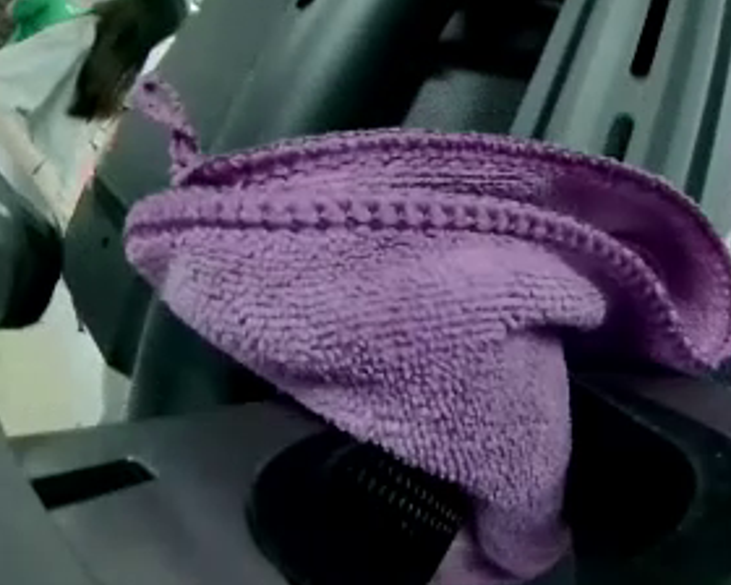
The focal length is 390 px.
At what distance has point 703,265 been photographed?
2.95 inches

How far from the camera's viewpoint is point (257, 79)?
124mm

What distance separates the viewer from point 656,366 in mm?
78

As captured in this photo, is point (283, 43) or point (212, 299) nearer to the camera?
point (212, 299)

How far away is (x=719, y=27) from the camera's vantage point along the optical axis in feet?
0.243

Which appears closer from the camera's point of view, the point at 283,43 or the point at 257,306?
the point at 257,306

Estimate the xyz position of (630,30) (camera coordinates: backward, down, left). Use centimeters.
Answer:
(-9.4, -8.9, -8.8)

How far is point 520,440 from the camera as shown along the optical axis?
0.074 metres

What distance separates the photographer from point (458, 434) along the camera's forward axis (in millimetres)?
72

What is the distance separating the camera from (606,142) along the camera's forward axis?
0.330ft

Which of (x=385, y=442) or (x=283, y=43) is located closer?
(x=385, y=442)

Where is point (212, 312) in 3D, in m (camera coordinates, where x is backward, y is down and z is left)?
(-0.073, 0.004, 0.026)

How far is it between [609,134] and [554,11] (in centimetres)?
9.4

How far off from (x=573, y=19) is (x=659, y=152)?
0.066 m

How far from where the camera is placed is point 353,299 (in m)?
0.069

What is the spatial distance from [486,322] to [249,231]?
0.043 m

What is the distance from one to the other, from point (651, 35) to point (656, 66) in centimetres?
1.7
